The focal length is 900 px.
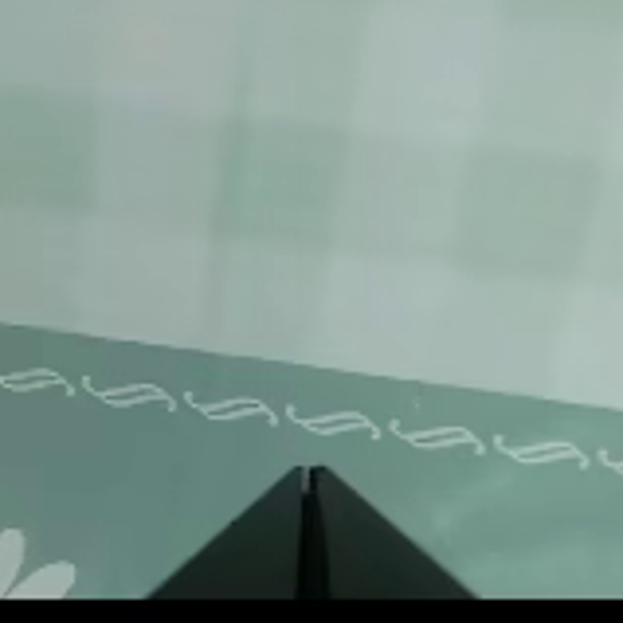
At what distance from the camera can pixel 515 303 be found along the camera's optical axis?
0.975 feet

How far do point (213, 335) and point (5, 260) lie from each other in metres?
0.075

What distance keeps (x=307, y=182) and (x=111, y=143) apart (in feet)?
0.215

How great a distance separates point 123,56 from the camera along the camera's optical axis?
28.6 cm

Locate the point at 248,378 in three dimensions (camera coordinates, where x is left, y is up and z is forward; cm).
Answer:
(2.2, -2.3, 31.0)

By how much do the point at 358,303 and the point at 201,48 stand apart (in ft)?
0.316

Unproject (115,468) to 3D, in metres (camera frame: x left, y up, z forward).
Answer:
(0.070, -0.056, 0.321)

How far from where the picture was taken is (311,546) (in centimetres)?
17.6

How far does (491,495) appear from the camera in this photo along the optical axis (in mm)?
315

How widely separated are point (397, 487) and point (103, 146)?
0.154 m

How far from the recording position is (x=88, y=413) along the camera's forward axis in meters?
0.317

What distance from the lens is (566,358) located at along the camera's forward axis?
0.986 feet

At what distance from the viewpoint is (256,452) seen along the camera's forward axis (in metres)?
0.317

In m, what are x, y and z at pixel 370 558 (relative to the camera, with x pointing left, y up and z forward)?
(-0.009, -0.040, 0.144)

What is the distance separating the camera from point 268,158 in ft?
0.955

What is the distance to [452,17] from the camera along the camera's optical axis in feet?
0.908

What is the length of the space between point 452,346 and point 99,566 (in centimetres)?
15.3

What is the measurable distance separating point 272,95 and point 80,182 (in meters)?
0.070
